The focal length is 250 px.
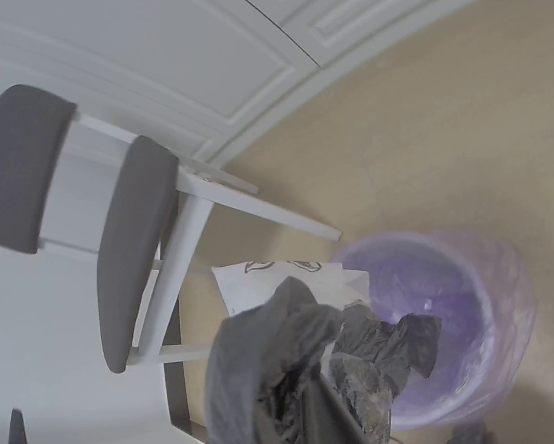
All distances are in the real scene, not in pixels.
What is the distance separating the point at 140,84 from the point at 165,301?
0.625 meters

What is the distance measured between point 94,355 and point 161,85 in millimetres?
986

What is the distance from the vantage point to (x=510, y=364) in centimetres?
18.8

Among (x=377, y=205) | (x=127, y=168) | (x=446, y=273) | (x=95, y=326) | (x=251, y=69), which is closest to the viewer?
(x=446, y=273)

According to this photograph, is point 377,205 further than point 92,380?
No

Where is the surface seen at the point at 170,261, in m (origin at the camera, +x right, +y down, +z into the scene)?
(-0.164, 0.059, 0.372)

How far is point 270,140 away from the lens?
0.896m

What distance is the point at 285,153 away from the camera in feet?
2.694

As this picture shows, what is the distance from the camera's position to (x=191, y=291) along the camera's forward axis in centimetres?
106.5

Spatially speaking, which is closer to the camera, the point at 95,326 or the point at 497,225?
the point at 497,225

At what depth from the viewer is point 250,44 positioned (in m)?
0.594

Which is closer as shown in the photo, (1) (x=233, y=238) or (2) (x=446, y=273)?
(2) (x=446, y=273)

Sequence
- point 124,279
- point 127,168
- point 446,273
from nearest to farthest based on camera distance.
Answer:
point 446,273, point 124,279, point 127,168

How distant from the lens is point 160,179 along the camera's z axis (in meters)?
0.309

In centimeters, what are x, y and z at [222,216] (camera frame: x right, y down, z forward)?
(-21.6, -2.2, 100.1)

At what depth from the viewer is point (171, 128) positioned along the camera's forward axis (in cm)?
82.2

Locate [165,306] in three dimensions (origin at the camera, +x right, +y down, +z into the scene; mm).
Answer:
(-184, 136, 384)

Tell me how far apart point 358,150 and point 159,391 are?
1.179 metres

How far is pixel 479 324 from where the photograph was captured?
0.199 meters

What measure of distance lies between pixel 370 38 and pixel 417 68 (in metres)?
0.162

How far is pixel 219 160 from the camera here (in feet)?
3.418

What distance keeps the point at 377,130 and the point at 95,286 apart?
115.5cm

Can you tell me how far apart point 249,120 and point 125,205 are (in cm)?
56.3
